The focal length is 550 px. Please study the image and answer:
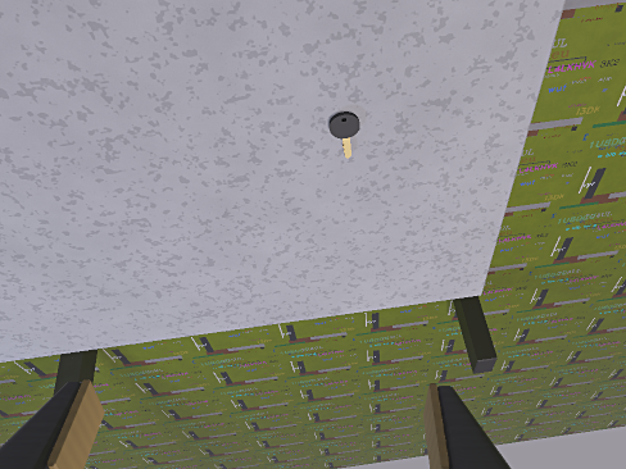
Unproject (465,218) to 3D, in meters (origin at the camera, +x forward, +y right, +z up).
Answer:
(0.541, 0.151, 0.016)

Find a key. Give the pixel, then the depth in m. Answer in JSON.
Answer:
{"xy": [344, 128], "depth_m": 0.431}

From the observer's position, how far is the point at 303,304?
64.2 cm

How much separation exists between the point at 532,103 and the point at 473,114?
0.05m

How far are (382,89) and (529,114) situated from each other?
0.13 metres

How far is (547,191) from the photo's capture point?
6.273 feet

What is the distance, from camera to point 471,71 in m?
0.40

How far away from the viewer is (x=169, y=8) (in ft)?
1.14

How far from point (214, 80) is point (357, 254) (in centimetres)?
24.9

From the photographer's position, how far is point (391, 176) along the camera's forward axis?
1.585 ft

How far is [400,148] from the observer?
0.46 metres

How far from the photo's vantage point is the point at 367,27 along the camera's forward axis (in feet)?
1.21

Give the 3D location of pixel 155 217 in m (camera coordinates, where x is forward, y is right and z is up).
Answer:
(0.498, -0.138, 0.015)

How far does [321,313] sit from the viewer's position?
66.3cm

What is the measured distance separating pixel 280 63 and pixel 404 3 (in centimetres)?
9.1
